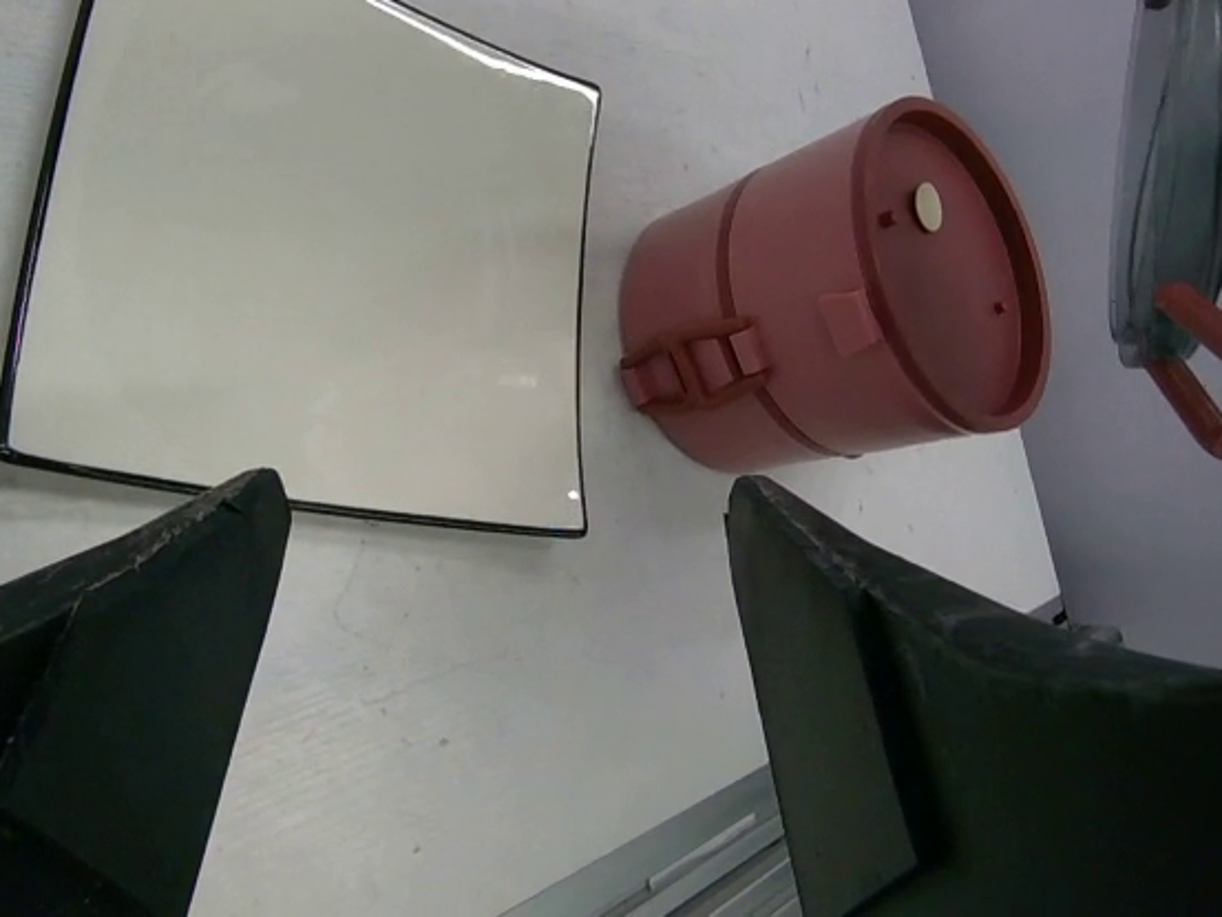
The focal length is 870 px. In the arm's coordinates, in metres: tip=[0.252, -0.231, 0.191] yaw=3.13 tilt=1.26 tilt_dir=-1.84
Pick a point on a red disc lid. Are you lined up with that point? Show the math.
Red disc lid: at (955, 288)
Spot straight below the gripper: (184, 567)
Offset right in the picture ≈ 0.265 m
Offset up in the picture ≈ 0.123 m
Picture right, in the arm's axes = (cos(yaw), sin(yaw)) = (cos(3.13), sin(3.13)) = (-1.000, 0.012)
Picture up, in the arm's axes = (-sin(yaw), cos(yaw)) = (-0.012, -1.000)
Move = offset right × picture right + offset up × picture up = 0.265 × (-1.000, 0.012) + 0.123 × (-0.012, -1.000) = (-0.266, -0.120) m
New position = tip + move = (0.252, -0.231) + (-0.266, -0.120) = (-0.014, -0.351) m
Length of the move = √((-0.266)² + (-0.120)²) = 0.292 m
Lined up (within 0.02 m)? 0.292 ≥ 0.02, so no
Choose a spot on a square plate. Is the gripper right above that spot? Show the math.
Square plate: at (301, 266)
Spot straight below the gripper: (184, 567)
Offset right in the picture ≈ 0.027 m
Offset up in the picture ≈ 0.111 m
Picture right, in the arm's axes = (cos(yaw), sin(yaw)) = (cos(3.13), sin(3.13)) = (-1.000, 0.012)
Picture up, in the arm's axes = (-sin(yaw), cos(yaw)) = (-0.012, -1.000)
Move = offset right × picture right + offset up × picture up = 0.027 × (-1.000, 0.012) + 0.111 × (-0.012, -1.000) = (-0.028, -0.111) m
New position = tip + move = (0.252, -0.231) + (-0.028, -0.111) = (0.224, -0.342) m
Length of the move = √((-0.028)² + (-0.111)²) = 0.114 m
Lined up (within 0.02 m)? 0.114 ≥ 0.02, so no
